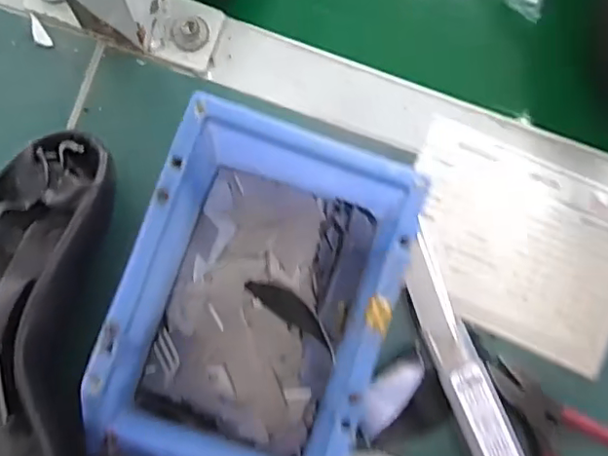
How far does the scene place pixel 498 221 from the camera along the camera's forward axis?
34.3 centimetres

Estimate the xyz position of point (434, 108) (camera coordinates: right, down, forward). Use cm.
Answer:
(7.9, -7.1, 35.3)

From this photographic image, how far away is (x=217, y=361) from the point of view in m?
0.31

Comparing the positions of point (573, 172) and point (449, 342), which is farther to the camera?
point (573, 172)

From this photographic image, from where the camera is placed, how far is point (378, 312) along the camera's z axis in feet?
0.83

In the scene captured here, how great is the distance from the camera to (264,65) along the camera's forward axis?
1.158 ft

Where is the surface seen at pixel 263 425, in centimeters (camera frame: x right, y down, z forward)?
(-2.2, 10.8, 30.4)

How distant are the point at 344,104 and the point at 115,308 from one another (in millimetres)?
185

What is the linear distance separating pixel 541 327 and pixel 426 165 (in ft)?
0.39

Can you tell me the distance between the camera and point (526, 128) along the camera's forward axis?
1.169 feet

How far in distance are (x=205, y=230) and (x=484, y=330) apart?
6.76 inches

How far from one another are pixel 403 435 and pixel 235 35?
254 millimetres

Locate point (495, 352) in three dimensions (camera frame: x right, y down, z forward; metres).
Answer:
(0.112, 0.073, 0.328)

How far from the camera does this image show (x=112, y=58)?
1.112ft

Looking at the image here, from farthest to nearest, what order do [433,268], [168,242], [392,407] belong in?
1. [433,268]
2. [392,407]
3. [168,242]

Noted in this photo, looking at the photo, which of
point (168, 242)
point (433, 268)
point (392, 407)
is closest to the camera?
point (168, 242)

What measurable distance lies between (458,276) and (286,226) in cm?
10.5

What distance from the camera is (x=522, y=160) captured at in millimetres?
350

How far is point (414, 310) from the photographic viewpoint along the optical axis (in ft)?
1.07

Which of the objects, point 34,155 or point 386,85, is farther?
point 386,85

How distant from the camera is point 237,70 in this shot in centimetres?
34.9

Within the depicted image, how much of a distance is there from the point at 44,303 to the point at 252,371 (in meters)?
0.11

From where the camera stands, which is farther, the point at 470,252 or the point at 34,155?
the point at 470,252
